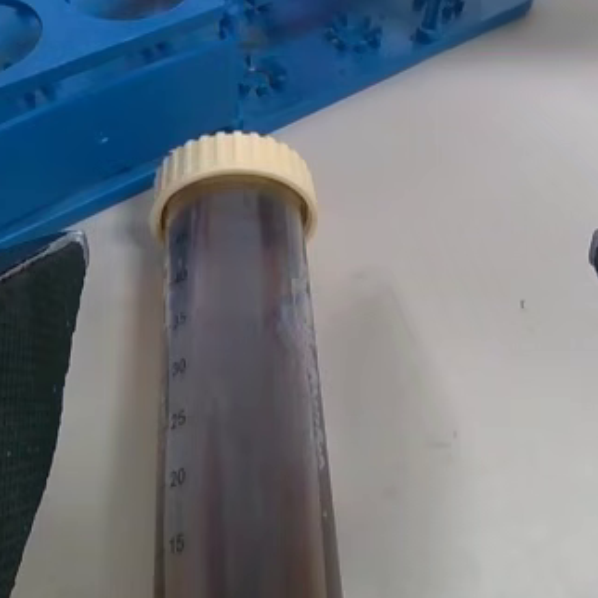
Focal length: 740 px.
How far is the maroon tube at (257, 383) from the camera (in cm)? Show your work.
Actual size ≈ 2.6 cm
Edge pixels: (165, 384), (319, 383)
Apparent size = √((319 − 165)² + (384 − 383)²) = 154 px
Depth = focal length × actual size / apparent size = 740 × 2.6 / 154 = 12.5 cm
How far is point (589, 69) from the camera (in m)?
0.22
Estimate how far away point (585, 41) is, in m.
0.23
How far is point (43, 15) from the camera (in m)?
0.16
